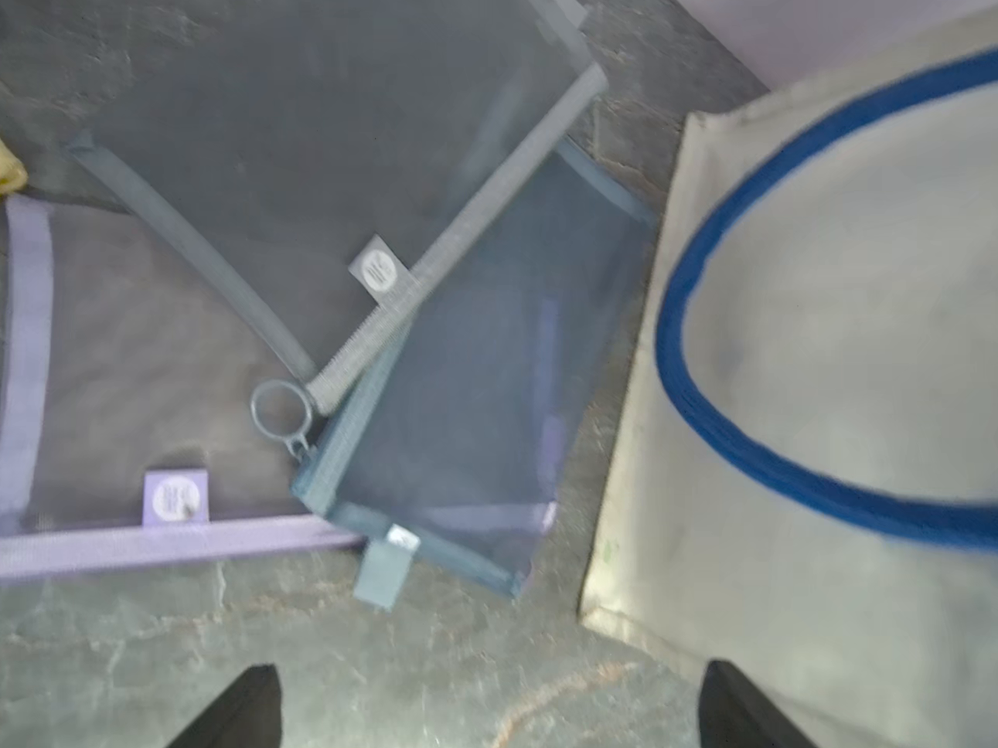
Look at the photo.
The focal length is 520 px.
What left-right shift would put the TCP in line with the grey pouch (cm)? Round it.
7 cm to the left.
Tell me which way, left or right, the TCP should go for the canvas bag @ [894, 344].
Right.
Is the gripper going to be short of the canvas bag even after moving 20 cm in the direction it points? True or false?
False.
